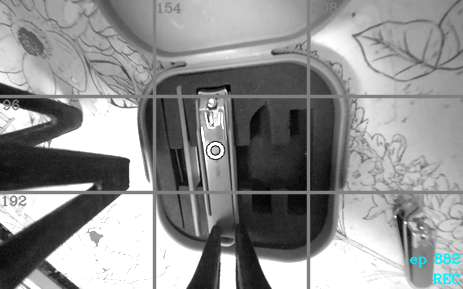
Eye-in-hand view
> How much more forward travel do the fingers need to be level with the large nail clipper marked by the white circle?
0.011 m
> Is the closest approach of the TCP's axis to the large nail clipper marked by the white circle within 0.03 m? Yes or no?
no
